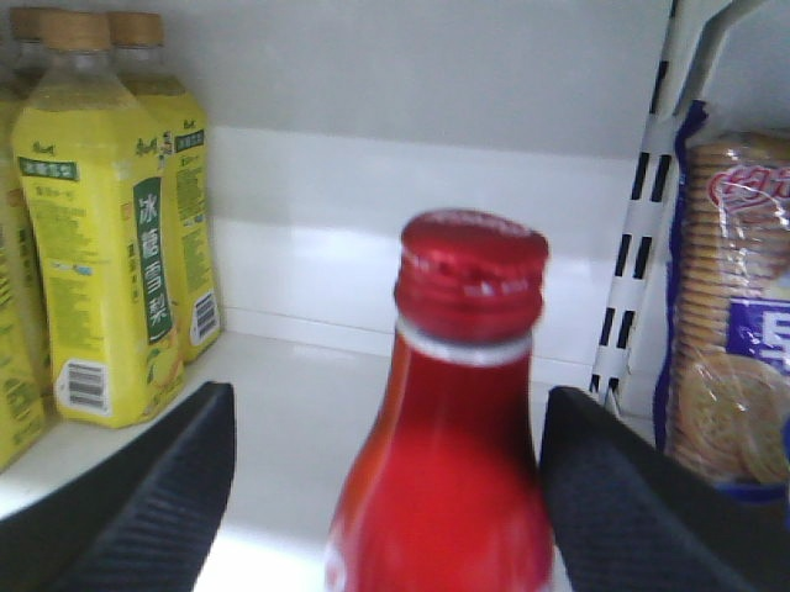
On which side, left or right, of the fingers is the yellow label @ column 89, row 160?
Options: right | left
left
Tell me the along-axis distance from the gripper's tips to the yellow label @ column 89, row 160.
Options: 0.188 meters | 0.355 meters | 0.099 meters
0.188 meters
